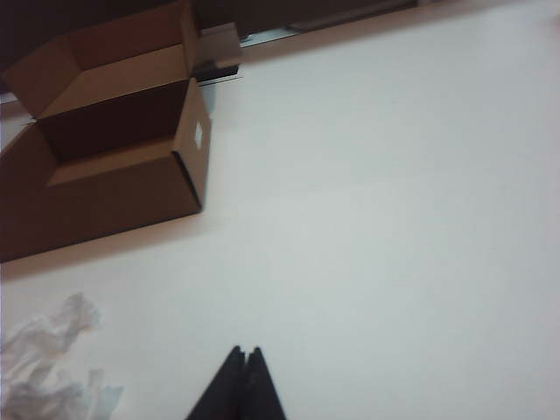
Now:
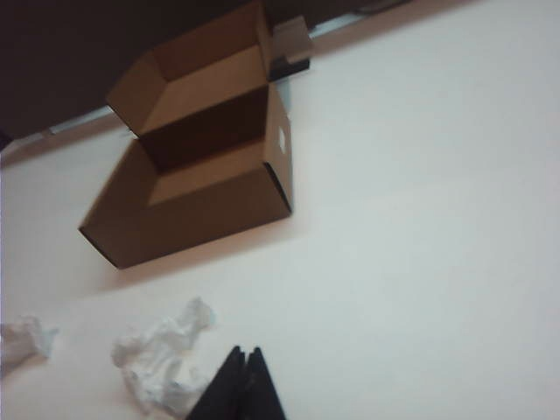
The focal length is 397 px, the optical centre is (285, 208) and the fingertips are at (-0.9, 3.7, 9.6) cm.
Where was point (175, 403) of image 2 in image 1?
[27, 409]
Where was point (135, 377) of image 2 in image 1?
out of view
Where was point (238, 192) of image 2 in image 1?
[141, 181]
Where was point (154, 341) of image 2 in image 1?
[17, 341]
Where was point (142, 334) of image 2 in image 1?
[4, 333]
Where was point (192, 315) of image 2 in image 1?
[71, 313]
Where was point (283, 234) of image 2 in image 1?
[190, 229]
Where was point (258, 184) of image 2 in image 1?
[165, 174]
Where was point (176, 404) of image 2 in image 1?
[28, 410]
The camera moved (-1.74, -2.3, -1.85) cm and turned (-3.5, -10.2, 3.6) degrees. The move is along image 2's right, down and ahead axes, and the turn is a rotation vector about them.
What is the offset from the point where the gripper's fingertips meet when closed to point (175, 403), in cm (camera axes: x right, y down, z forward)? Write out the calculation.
Same point in image 1: (27, 409)
Lens distortion: small
With the camera's turn undone = (27, 409) rotated by (3.5, 10.2, -3.6) degrees = (134, 375)
Disparity in x = 134 - 175 = -41 px
Pixels from centre = 134 - 285 = -151 px
Depth = (focal length * move right - pixels from centre * move ahead) / disparity = (397 * (-1.74) - (-151) * (-1.85)) / (-41) = (-690.78 - 279.35) / (-41) = -970.13 / (-41) = 23.7 cm
Right of the camera = (x - centre x) * depth / focal length = (175 - 285) * 23.7 / 397 = -6.6 cm
Down from the camera = (y - centre y) * depth / focal length = (403 - 208) * 23.7 / 397 = 11.6 cm
Offset = (right, down, depth) - fingertips = (-6.6, 11.6, 23.7) - (-0.9, 3.7, 9.6) = (-5.7, 7.9, 14.1) cm
Would the fingertips close on that exact spot? no
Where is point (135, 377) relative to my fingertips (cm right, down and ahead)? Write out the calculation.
Same point in image 1: out of view, so can't triangulate
Depth ~ 28.1 cm
Right of the camera = (x - centre x) * depth / focal length = (135 - 285) * 28.1 / 397 = -10.6 cm
Down from the camera = (y - centre y) * depth / focal length = (377 - 208) * 28.1 / 397 = 12.0 cm
Offset = (right, down, depth) - fingertips = (-10.6, 12.0, 28.1) - (-0.9, 3.7, 9.6) = (-9.7, 8.3, 18.5) cm
Would the fingertips close on that exact spot? no
